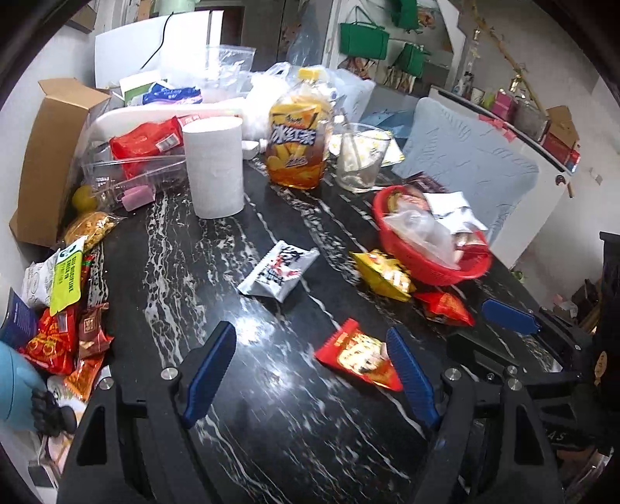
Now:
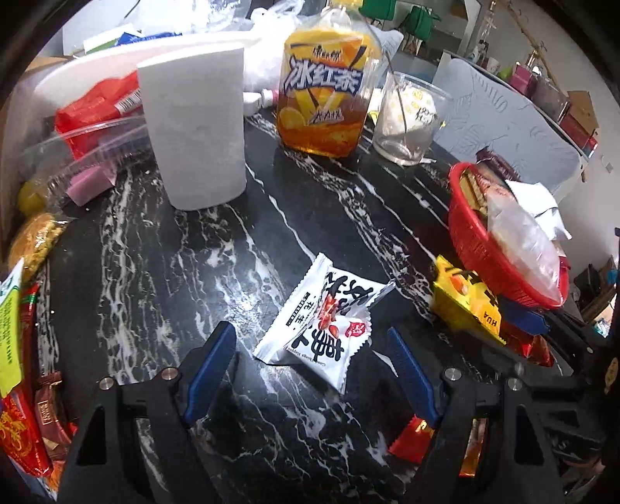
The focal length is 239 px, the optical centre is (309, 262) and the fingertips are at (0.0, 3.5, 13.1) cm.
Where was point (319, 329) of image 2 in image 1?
[271, 268]
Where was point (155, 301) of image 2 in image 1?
[184, 264]
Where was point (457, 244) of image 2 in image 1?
[382, 240]
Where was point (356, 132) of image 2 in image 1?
[317, 171]
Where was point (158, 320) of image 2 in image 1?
[185, 273]
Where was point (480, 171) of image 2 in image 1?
[408, 190]
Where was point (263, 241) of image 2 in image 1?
[251, 236]
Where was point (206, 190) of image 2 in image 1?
[219, 208]
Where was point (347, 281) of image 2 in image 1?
[290, 249]
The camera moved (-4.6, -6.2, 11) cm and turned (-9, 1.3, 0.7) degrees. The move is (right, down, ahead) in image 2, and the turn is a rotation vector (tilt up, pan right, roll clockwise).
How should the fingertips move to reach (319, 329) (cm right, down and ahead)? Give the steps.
In image 1: (271, 268)
Lens distortion: small
With the camera's turn undone = (271, 268) rotated by (9, -1.3, -0.7) degrees = (265, 231)
Parallax in y = 231 − 329 = -98 px
Pixels from centre = 231 − 262 = -31 px
Depth = (focal length × move down − pixels from centre × move ahead) ÷ parallax = (239 × (-6.2) − (-31) × 11) ÷ (-98) = (-1481.8 − (-341)) ÷ (-98) = -1140.8 ÷ (-98) = 11.6 cm
Right of the camera = (x − centre x) × depth ÷ focal length = (319 − 309) × 11.6 ÷ 239 = 0.5 cm
Down from the camera = (y − centre y) × depth ÷ focal length = (329 − 262) × 11.6 ÷ 239 = 3.3 cm
From the fingertips = (right, down, depth) − fingertips = (0.5, 3.3, 11.6) − (0.0, 3.5, 13.1) = (0.5, -0.2, -1.5) cm
Is that point where the fingertips would close? yes
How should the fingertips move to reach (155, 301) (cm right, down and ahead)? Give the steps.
In image 1: (184, 264)
Lens distortion: too large to triangulate
Depth ≈ 13.7 cm
Right of the camera ≈ -10.5 cm
Down from the camera ≈ 2.7 cm
From the fingertips = (right, down, depth) − fingertips = (-10.5, 2.7, 13.7) − (0.0, 3.5, 13.1) = (-10.5, -0.8, 0.6) cm
Is that point where the fingertips would close? no
